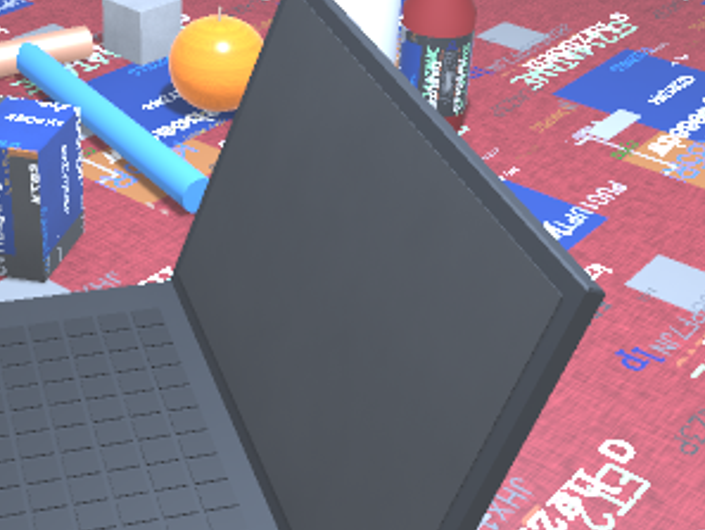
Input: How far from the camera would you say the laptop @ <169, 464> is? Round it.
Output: 25 inches
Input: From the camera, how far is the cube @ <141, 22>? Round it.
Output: 41 inches
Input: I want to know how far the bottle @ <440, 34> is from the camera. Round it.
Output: 37 inches
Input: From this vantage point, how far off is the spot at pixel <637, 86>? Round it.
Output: 43 inches
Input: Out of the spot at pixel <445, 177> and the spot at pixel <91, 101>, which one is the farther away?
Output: the spot at pixel <91, 101>
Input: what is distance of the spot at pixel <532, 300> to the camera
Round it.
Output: 19 inches
